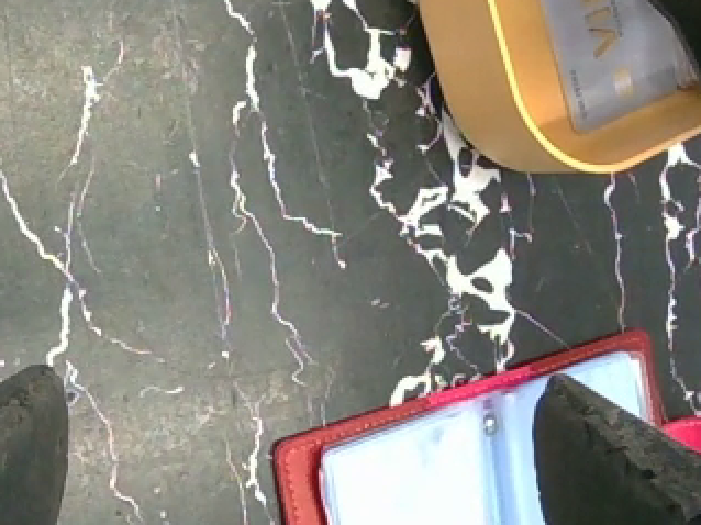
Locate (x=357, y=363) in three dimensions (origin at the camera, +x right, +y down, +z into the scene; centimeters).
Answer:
(0.2, 3.3, 30.9)

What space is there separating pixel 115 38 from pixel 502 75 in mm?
112

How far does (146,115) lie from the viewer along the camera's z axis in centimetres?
27.0

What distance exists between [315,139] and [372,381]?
81mm

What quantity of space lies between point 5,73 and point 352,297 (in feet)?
0.41

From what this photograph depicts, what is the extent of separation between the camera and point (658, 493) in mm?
97

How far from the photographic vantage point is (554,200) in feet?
1.13

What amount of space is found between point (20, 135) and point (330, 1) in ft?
0.34

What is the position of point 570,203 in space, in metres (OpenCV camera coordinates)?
(0.080, -0.021, 0.350)

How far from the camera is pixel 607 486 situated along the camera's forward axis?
0.11 metres

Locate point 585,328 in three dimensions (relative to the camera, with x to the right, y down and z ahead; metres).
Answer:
(0.087, 0.025, 0.356)

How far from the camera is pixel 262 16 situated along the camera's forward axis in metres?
0.29

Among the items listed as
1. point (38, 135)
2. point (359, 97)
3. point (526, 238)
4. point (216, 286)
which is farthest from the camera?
point (526, 238)

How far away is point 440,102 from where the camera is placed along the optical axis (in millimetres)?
319

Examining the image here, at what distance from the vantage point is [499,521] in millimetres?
330

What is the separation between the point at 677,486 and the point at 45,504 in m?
0.09

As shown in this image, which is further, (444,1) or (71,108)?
(444,1)

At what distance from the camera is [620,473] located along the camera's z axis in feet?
0.35

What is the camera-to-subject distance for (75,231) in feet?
0.86

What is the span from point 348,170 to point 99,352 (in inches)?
3.79

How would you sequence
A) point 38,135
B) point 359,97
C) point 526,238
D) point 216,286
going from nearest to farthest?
point 38,135, point 216,286, point 359,97, point 526,238

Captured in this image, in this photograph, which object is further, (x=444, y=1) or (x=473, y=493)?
(x=473, y=493)

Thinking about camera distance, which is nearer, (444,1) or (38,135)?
(38,135)
